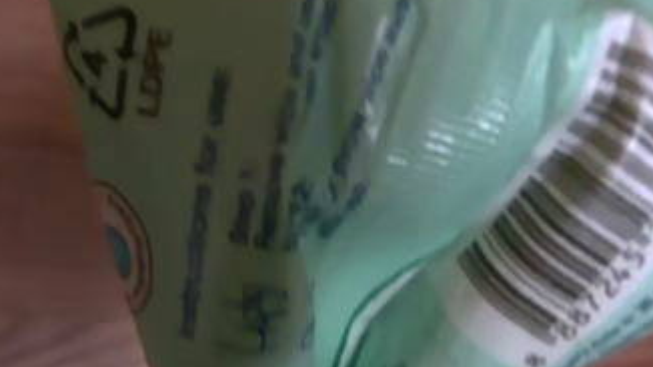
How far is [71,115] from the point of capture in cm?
29.4

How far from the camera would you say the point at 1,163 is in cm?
29.4

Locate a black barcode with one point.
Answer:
(607, 191)

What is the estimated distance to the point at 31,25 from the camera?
0.926 ft

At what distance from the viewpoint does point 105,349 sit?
32.4cm

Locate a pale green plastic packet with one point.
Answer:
(265,153)

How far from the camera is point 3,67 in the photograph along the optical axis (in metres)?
0.28

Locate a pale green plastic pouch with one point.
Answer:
[327,153]
